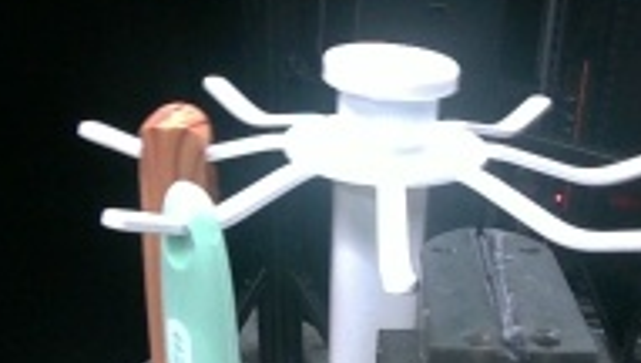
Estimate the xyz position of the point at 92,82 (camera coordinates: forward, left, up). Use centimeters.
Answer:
(142.4, 41.1, 17.8)

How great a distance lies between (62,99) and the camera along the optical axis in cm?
138.2

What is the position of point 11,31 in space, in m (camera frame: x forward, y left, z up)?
(1.296, 0.499, 0.241)

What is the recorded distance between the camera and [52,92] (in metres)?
1.366

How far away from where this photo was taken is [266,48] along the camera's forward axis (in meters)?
1.349

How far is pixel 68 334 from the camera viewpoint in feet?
4.870

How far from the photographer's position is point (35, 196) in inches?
54.11

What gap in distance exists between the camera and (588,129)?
1.888m

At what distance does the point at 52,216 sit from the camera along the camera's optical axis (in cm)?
140.9

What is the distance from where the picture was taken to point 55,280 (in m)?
1.437

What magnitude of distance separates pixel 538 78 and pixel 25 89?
1311 mm

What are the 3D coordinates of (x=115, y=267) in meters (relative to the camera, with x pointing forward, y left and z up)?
(1.538, 0.409, -0.178)

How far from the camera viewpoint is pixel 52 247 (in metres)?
1.420
